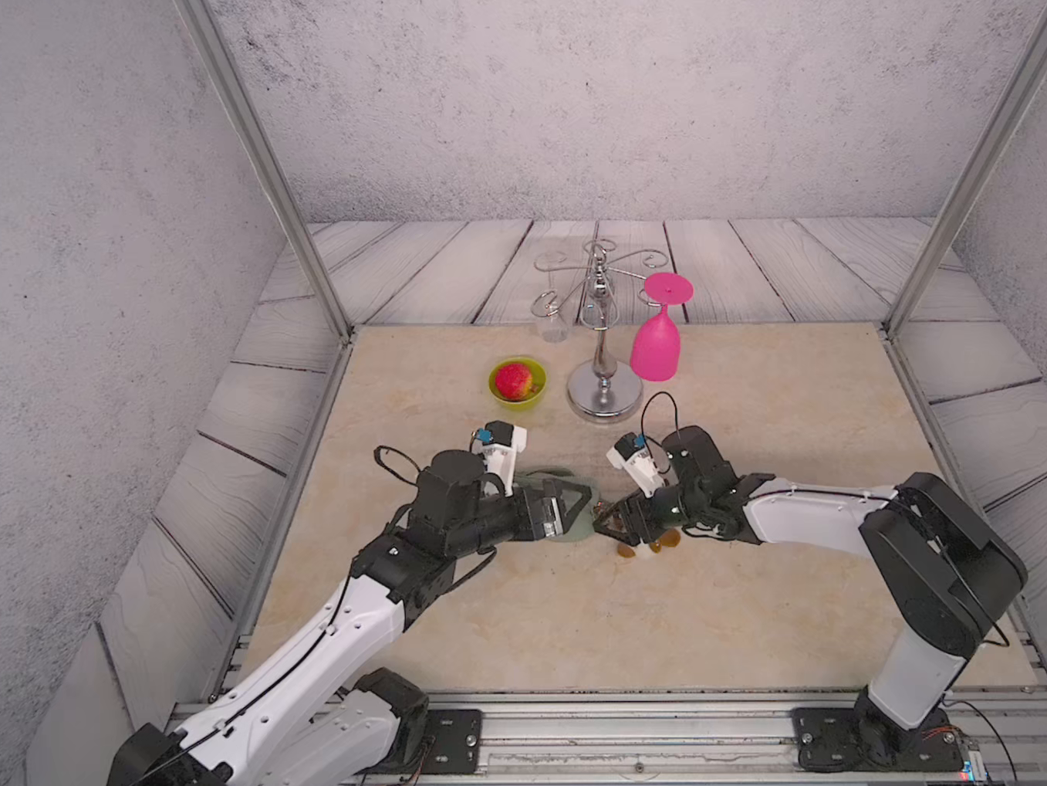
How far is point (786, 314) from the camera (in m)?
1.264
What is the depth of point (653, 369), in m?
0.972
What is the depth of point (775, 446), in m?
1.042
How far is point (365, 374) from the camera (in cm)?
116.9
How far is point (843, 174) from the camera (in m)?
1.010
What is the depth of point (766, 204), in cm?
105.5
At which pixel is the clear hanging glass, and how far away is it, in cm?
(553, 322), 106.3 cm
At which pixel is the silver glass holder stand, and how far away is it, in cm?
(604, 391), 111.3 cm
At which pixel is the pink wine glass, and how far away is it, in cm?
(656, 349), 95.1 cm
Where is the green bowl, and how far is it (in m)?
(538, 376), 1.099 m
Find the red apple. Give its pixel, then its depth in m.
(512, 380), 1.068 m
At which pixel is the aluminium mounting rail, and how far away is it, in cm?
(666, 750), 74.8 cm
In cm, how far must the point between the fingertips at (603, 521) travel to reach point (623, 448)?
12.9
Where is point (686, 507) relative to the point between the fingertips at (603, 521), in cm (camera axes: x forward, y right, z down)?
-10.0, 10.8, -4.5
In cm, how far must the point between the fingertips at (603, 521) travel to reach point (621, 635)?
16.0
